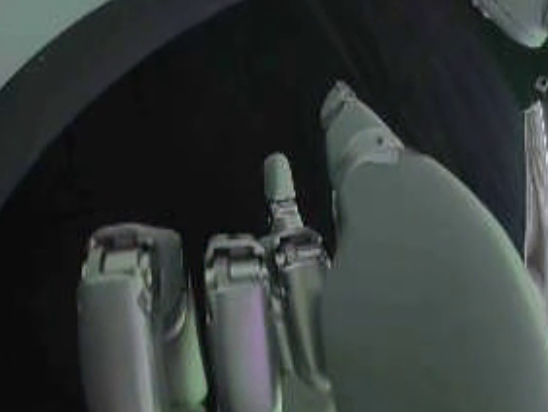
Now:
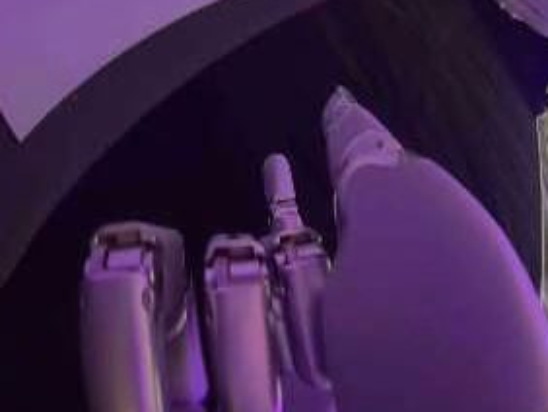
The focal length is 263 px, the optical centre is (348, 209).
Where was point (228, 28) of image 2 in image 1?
out of view
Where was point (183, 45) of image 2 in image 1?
[156, 7]
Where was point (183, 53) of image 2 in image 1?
[156, 15]
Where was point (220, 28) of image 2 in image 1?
out of view
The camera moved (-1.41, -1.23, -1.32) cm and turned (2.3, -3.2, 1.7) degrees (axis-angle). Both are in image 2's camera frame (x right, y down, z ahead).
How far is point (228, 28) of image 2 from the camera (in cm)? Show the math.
Match in image 1: out of view, so can't triangulate
Estimated depth ~ 27.3 cm
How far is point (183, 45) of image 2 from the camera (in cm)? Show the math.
Match in image 1: (156, 7)
Lens distortion: too large to triangulate
Estimated depth ~ 22.4 cm
